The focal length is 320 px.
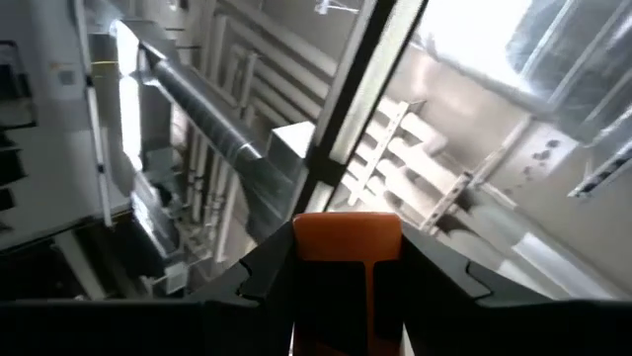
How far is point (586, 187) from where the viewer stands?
3.966ft

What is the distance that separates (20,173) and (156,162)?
5.108ft

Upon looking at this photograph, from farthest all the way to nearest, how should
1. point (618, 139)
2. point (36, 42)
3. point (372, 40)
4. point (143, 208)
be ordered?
point (143, 208) > point (36, 42) > point (618, 139) > point (372, 40)

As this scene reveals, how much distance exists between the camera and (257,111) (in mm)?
2870

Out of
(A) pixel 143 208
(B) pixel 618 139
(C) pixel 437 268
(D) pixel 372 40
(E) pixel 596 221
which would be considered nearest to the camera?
(C) pixel 437 268

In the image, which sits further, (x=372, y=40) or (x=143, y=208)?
(x=143, y=208)

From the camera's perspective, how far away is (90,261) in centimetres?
442.3

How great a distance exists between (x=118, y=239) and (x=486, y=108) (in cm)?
507.6

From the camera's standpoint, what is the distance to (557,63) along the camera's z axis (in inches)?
45.64

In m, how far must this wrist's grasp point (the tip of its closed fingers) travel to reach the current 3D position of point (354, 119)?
1.12

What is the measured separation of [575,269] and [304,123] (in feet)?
5.48

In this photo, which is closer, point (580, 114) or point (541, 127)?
point (580, 114)

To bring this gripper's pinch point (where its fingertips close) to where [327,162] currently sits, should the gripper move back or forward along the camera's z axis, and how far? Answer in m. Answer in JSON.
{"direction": "forward", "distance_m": 1.278}

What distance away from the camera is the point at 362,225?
86mm

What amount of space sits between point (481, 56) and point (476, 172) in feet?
1.69

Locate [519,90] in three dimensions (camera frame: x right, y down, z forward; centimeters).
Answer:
(82.7, -37.1, 129.8)

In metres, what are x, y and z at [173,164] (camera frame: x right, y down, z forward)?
(-1.732, -0.197, 3.815)

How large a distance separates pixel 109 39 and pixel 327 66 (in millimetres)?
2470

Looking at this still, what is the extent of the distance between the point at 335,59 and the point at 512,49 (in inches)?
44.82

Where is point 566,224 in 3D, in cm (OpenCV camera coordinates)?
(100.2, 17.7, 127.7)

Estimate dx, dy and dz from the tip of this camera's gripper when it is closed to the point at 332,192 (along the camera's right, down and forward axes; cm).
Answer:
(5.7, 3.4, 141.5)

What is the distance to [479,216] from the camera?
1467 mm

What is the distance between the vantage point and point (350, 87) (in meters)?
1.11

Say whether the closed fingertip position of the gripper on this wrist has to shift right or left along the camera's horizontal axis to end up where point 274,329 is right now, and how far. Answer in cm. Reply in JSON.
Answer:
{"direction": "left", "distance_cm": 1.9}

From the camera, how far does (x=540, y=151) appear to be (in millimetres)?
1302

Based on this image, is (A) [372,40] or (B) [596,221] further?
(B) [596,221]

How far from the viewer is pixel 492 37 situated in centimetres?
129.8
